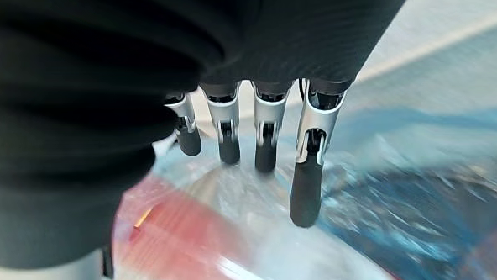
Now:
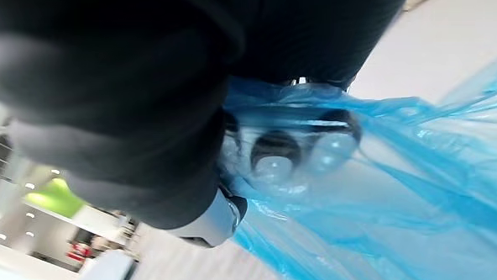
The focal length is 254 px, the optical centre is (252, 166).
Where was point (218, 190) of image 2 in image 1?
on the gripper
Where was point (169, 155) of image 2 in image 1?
on the gripper
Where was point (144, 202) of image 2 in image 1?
on the gripper
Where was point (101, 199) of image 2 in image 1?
moved
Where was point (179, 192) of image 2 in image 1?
on the gripper
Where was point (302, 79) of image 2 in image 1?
moved
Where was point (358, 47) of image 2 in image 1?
on the gripper
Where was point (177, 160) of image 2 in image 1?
on the gripper
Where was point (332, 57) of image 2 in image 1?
on the gripper
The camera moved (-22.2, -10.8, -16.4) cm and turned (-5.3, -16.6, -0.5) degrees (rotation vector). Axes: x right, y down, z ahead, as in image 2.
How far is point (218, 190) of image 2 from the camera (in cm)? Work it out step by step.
In image 1: it moves with the camera, so can't triangulate
Depth: about 10.5 cm
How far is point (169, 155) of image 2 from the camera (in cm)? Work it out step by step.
In image 1: it moves with the camera, so can't triangulate
Depth: about 6.1 cm
